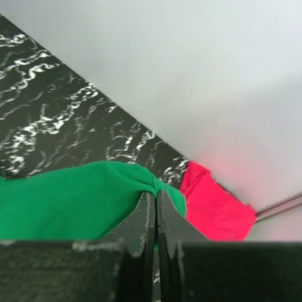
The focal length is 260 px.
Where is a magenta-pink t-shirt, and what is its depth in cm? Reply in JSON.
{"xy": [216, 205], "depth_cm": 70.7}
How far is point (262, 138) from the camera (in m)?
0.634
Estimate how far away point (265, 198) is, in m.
0.763
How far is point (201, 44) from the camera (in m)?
0.546
